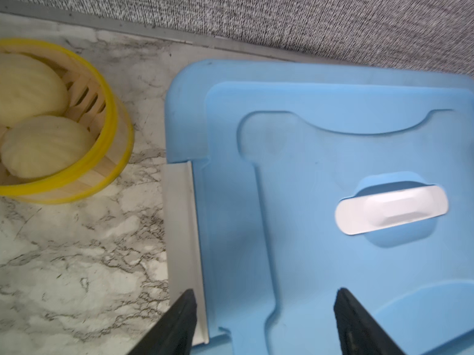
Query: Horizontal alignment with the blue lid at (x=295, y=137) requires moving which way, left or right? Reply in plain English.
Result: In the photo, the blue lid at (x=295, y=137) is found to the right of the gripper.
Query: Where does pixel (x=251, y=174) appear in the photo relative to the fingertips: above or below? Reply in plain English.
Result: In the photo, pixel (x=251, y=174) is above the fingertips.
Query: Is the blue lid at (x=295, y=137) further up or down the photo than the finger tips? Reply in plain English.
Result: The blue lid at (x=295, y=137) is further up in the photo.
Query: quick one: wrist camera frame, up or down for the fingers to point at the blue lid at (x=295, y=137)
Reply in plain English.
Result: In image space, the end effector points at the blue lid at (x=295, y=137) after moving up.
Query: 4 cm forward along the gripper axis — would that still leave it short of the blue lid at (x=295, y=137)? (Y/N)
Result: Y
